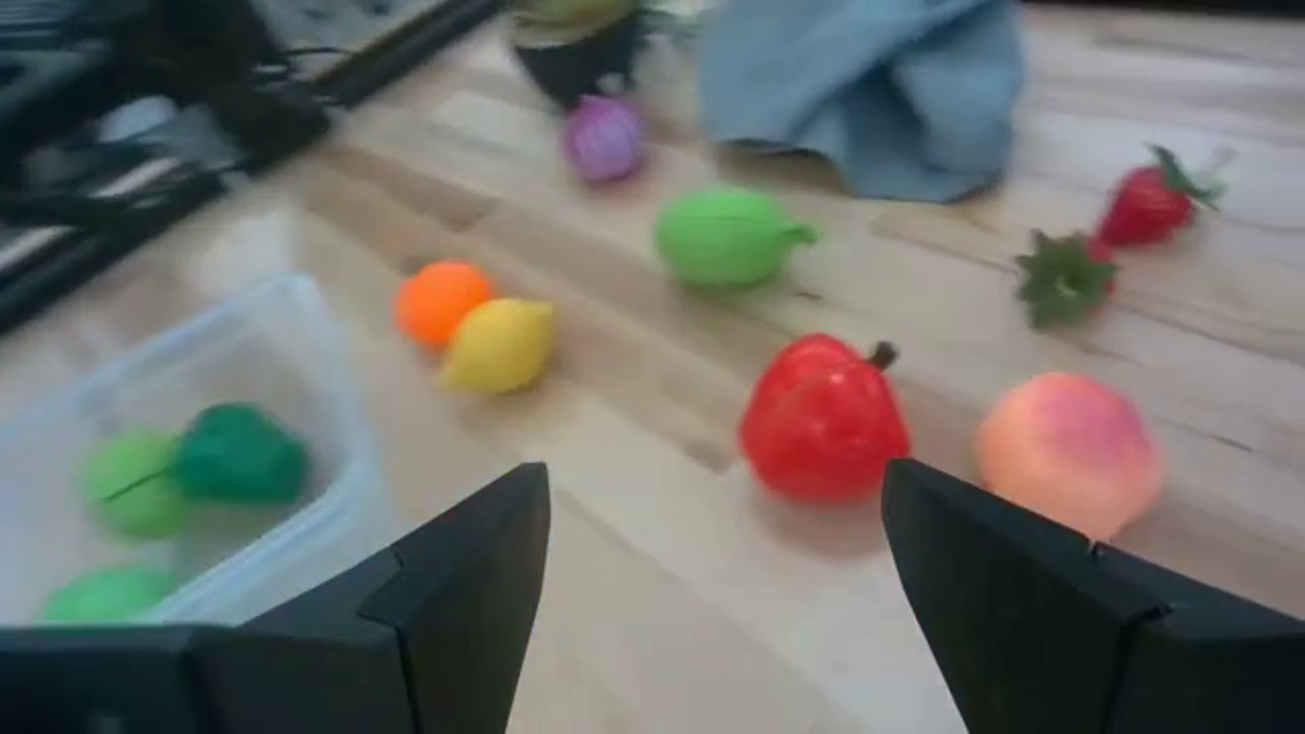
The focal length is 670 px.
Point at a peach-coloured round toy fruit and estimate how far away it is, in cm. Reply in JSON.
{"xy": [1067, 451], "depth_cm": 19.9}
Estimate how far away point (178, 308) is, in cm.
47.7
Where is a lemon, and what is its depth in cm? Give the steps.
Position in the image: (500, 347)
Endpoints: (454, 339), (551, 351)
Size in the image = sqrt((551 - 454)^2 + (351 - 339)^2) = 98 px
Actual size ≈ 4.6 cm
Depth = focal length * actual size / size in the image = 670 * 4.6 / 98 = 31.4 cm
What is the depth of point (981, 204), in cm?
33.4
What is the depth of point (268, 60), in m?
0.578
